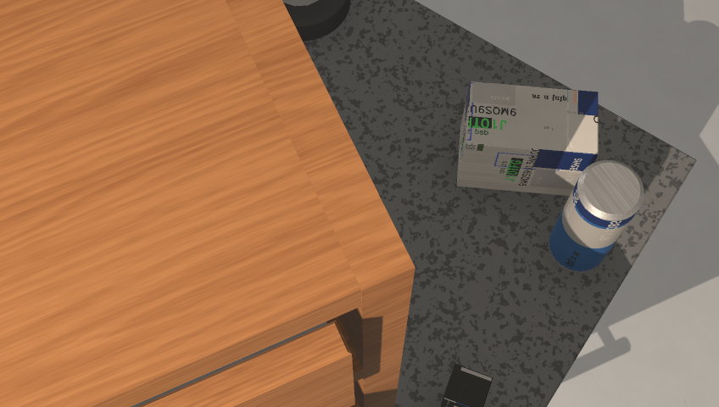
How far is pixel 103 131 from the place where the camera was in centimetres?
29.6

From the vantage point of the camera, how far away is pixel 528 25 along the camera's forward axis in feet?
5.624

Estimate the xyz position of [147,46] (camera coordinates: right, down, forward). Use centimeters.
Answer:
(-7.0, -5.2, 30.8)

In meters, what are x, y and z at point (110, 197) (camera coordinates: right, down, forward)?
(-0.077, -0.002, 0.288)

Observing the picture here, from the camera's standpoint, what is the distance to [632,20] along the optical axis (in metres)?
1.717

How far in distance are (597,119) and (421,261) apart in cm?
20.2

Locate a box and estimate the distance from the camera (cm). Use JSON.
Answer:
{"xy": [526, 137], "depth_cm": 80.5}

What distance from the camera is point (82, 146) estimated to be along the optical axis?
294 millimetres

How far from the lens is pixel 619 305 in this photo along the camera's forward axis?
1.508 meters

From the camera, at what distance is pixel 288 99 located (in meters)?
0.300

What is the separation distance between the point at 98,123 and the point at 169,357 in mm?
81

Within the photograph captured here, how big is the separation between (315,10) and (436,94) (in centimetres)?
14.6

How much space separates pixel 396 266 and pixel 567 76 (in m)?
1.462

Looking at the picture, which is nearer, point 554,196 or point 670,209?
point 554,196

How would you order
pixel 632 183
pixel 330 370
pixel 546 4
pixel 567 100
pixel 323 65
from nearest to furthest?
pixel 330 370, pixel 632 183, pixel 567 100, pixel 323 65, pixel 546 4

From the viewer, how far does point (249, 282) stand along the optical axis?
0.908 feet

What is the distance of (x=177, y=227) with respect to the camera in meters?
0.284

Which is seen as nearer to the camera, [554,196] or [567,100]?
[567,100]
